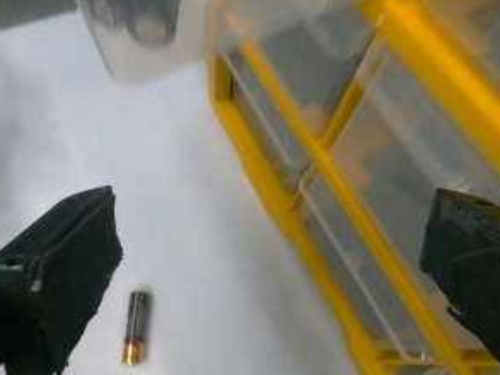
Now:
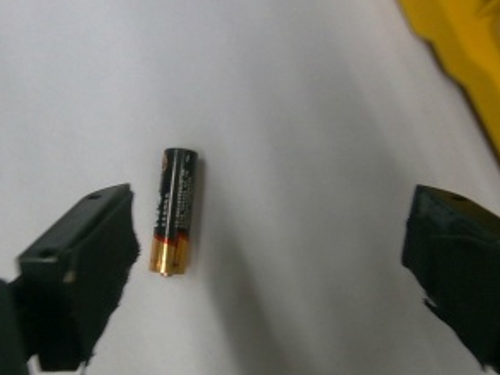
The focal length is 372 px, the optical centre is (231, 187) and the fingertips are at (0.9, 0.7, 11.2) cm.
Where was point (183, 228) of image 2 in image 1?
[140, 337]
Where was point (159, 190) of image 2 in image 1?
[127, 315]
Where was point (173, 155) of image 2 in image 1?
[134, 296]
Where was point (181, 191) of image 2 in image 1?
[139, 316]
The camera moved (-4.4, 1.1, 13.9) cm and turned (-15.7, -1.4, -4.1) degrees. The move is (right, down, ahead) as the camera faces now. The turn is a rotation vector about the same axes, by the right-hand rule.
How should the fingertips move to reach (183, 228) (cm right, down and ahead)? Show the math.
Match in image 1: (140, 337)
Lens distortion: small
Corrected for the turn = (140, 337) rotated by (15.7, 1.4, 4.1) degrees = (149, 221)
Disparity in x = 149 − 183 = -34 px
Pixels from centre = 149 − 231 = -82 px
Depth = (focal length × move right − pixels from centre × move ahead) / disparity = (372 × (-4.4) − (-82) × 13.9) / (-34) = (-1636.8 − (-1139.8)) / (-34) = -497 / (-34) = 14.6 cm
Right of the camera = (x − centre x) × depth / focal length = (183 − 231) × 14.6 / 372 = -1.9 cm
Down from the camera = (y − centre y) × depth / focal length = (228 − 187) × 14.6 / 372 = 1.6 cm
From the fingertips = (right, down, depth) − fingertips = (-1.9, 1.6, 14.6) − (0.9, 0.7, 11.2) = (-2.8, 0.9, 3.4) cm
If I closed now, would that point be between the fingertips? no
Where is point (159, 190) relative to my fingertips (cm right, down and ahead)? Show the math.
Match in image 1: (127, 315)
Lens distortion: small
Corrected for the turn = (127, 315) rotated by (15.7, 1.4, 4.1) degrees = (137, 201)
Disparity in x = 137 − 159 = -22 px
Pixels from centre = 137 − 231 = -94 px
Depth = (focal length × move right − pixels from centre × move ahead) / disparity = (372 × (-4.4) − (-94) × 13.9) / (-22) = (-1636.8 − (-1306.6)) / (-22) = -330.2 / (-22) = 15.0 cm
Right of the camera = (x − centre x) × depth / focal length = (159 − 231) × 15.0 / 372 = -2.9 cm
Down from the camera = (y − centre y) × depth / focal length = (190 − 187) × 15.0 / 372 = 0.1 cm
From the fingertips = (right, down, depth) − fingertips = (-2.9, 0.1, 15.0) − (0.9, 0.7, 11.2) = (-3.8, -0.6, 3.8) cm
If I closed now, would that point be between the fingertips? no
